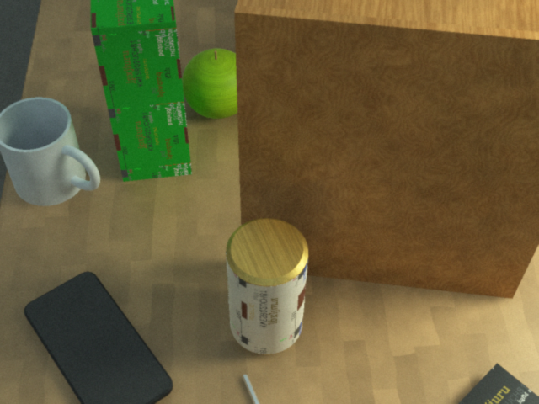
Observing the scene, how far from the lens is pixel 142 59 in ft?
2.284

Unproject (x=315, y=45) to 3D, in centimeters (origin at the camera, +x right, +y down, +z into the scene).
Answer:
(3.1, -10.6, 53.0)

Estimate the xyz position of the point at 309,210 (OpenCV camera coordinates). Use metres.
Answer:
(0.034, 0.008, 0.672)

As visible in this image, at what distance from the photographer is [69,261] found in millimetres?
758

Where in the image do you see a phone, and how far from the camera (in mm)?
(97,345), 693 mm

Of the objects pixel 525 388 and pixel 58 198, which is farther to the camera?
pixel 58 198

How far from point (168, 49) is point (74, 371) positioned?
29.4 centimetres

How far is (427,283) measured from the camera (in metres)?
0.735

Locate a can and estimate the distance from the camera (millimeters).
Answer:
[266, 284], 604 millimeters

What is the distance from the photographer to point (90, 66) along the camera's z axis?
0.932 m

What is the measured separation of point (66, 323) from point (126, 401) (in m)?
0.097

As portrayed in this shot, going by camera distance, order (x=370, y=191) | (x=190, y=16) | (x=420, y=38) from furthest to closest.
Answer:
(x=190, y=16) > (x=370, y=191) > (x=420, y=38)

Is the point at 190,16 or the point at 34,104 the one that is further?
the point at 190,16

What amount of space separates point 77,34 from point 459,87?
580 millimetres

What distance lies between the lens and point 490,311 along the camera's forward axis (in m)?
0.727

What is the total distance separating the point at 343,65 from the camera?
0.540 metres

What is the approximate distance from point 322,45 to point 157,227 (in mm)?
324

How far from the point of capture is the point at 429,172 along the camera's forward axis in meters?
0.614

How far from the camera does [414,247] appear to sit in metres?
0.694
